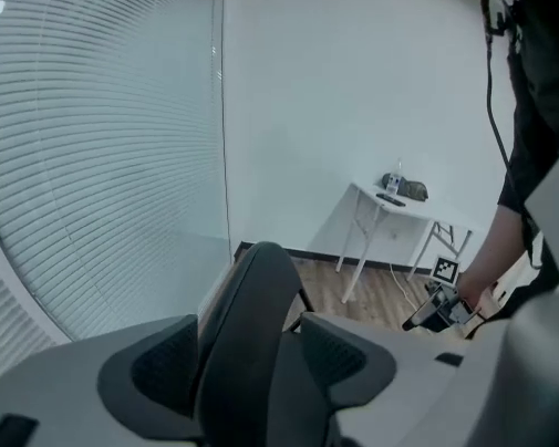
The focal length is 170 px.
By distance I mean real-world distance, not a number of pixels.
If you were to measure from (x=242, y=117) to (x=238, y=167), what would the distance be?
1.235 ft

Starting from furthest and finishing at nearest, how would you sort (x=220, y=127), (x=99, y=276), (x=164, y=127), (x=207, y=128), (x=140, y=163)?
(x=220, y=127)
(x=207, y=128)
(x=164, y=127)
(x=140, y=163)
(x=99, y=276)

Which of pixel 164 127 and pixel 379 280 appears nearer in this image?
pixel 164 127

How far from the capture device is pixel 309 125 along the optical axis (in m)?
1.12

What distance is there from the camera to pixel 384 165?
118.8cm

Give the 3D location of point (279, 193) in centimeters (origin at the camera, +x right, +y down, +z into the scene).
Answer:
(0.3, -24.5, 134.4)

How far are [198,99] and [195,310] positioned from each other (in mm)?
1176

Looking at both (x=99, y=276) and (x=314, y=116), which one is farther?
(x=314, y=116)

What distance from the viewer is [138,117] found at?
0.37 m

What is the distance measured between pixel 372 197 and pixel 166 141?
1058 mm

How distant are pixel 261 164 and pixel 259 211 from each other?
39.8 centimetres

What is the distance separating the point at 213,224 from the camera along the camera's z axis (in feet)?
3.32

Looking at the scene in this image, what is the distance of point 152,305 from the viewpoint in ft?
1.69

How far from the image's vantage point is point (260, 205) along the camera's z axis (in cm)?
139.8

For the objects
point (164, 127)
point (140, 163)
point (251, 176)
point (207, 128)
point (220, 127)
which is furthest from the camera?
point (251, 176)

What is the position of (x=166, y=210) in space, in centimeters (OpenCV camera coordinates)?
(-45.4, -5.8, 58.4)

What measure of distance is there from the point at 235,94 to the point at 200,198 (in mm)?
832

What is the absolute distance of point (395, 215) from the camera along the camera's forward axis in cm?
129.5

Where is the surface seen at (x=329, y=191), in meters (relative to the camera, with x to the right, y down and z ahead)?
(0.394, -0.248, 1.314)

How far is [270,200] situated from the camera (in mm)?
1377

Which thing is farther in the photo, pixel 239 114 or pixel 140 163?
pixel 239 114

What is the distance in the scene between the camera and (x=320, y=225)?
1.43m

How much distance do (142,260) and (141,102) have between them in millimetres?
552
